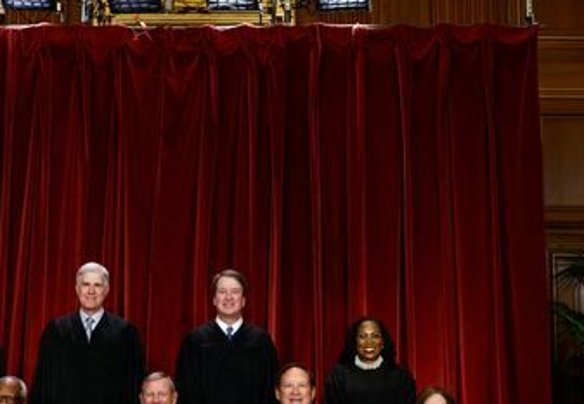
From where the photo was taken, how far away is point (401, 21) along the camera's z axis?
8.11 metres

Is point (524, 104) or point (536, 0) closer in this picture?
point (524, 104)

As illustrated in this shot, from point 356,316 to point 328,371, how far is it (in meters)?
0.32

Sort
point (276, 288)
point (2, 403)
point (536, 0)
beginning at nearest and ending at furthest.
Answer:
point (2, 403)
point (276, 288)
point (536, 0)

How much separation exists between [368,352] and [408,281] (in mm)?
558

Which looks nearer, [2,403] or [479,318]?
[2,403]

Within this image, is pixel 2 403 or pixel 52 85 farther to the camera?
pixel 52 85

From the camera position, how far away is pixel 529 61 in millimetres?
5777

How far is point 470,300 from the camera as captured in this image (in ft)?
18.5

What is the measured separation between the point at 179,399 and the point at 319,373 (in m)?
0.82

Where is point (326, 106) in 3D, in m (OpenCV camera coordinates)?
(0.18, -0.51, 5.78)

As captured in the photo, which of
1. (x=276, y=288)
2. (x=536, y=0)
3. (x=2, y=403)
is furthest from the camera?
(x=536, y=0)

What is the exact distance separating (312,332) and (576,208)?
303cm

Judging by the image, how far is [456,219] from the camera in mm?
5687

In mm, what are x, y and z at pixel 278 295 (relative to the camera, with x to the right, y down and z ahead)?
(-75, 488, 5640)

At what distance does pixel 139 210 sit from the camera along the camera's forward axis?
5624 millimetres

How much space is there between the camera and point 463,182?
572 cm

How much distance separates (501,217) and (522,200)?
0.14 m

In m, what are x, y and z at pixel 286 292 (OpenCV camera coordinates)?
(-0.03, 0.48, 5.71)

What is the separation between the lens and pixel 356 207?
5.68 m

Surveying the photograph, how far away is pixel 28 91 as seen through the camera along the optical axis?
5.69 metres

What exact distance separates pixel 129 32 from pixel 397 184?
64.6 inches

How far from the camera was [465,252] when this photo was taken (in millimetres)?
5669
